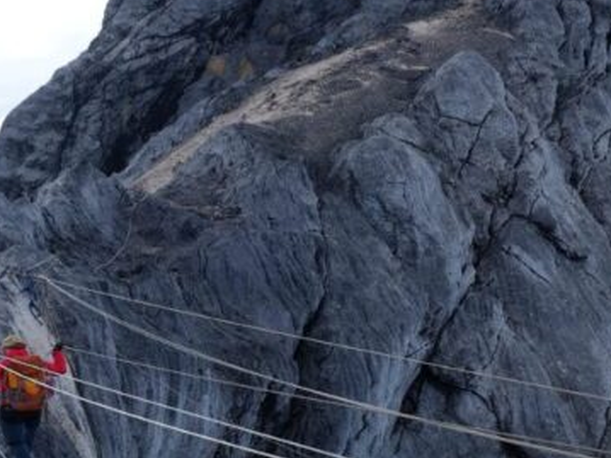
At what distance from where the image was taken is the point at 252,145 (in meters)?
30.0

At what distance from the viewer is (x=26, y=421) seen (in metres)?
16.6

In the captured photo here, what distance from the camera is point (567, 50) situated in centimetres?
4024

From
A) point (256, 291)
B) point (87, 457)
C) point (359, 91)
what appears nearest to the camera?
point (87, 457)

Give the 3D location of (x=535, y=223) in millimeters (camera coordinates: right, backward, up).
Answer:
(8080, -33549, 179)

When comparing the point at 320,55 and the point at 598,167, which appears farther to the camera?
the point at 320,55

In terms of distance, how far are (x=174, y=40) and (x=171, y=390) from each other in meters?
31.3

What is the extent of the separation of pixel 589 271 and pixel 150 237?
53.5 ft

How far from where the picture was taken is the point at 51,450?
17774 mm

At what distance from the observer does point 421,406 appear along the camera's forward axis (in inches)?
1154

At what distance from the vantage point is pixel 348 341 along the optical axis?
1053 inches

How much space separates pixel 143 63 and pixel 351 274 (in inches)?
1018

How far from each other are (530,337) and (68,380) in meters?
16.9

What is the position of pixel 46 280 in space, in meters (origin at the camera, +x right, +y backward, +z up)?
(-5.85, -21.82, -1.16)

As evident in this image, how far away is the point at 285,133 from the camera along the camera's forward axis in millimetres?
32099

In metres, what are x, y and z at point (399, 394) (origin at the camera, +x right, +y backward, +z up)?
(2.79, -28.36, -4.92)

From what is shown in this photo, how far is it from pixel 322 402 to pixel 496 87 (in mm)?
14885

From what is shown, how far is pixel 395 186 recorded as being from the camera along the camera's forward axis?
97.4 ft

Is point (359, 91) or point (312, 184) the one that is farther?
point (359, 91)

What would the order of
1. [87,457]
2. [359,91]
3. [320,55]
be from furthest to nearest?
[320,55]
[359,91]
[87,457]

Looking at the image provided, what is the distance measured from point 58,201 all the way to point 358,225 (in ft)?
28.6

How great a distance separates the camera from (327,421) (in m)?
26.1

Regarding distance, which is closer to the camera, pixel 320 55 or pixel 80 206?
pixel 80 206
